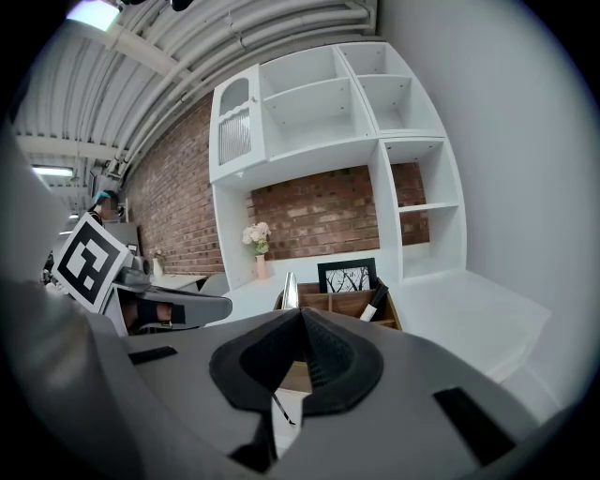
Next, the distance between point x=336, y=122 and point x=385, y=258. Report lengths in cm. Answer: About 73.5 cm
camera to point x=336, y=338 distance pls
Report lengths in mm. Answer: About 66 mm
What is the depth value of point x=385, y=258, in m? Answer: About 0.562 m
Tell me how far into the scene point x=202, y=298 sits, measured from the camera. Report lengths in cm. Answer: About 12.6 cm
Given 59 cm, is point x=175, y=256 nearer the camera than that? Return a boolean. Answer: False
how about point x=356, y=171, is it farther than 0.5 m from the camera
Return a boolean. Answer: True
